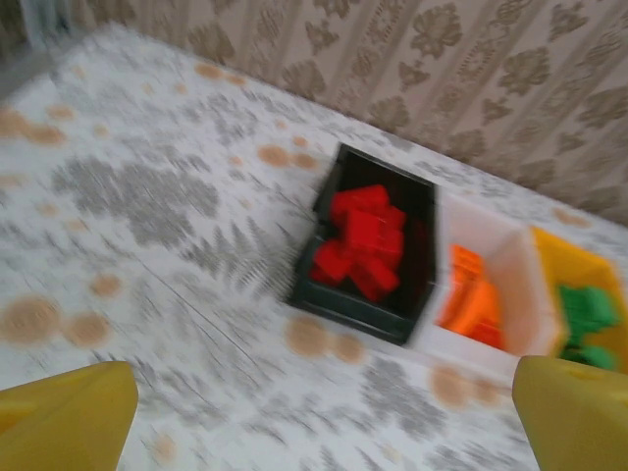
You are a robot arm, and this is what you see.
Question: Estimate the camera's range to the surface at (x=468, y=235). Answer in cm.
Answer: Depth: 45.8 cm.

Question: Could you check which is nearer to the camera, the surface at (x=51, y=168) or the surface at (x=601, y=389)?
Answer: The surface at (x=601, y=389) is nearer the lens.

Question: Guess how far the black bin at (x=348, y=309) is from the lens. Answer in cm.
Answer: It's about 33.7 cm away.

